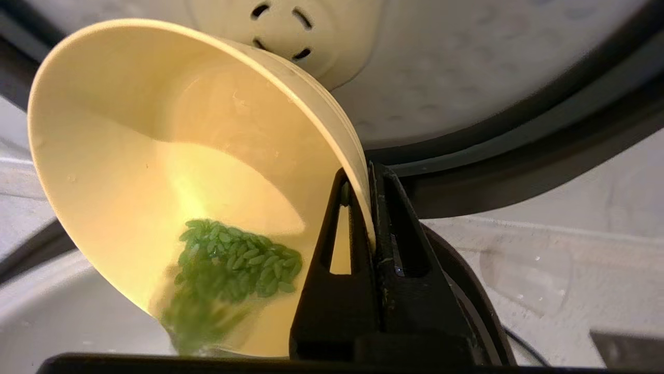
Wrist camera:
What is the distance between the camera and pixel [626, 355]? Tell me briefly.
=> Its depth is about 13.2 inches.
Along the viewing direction, how far away is pixel [612, 333]? Tell me briefly.
=> It's about 13.9 inches away.
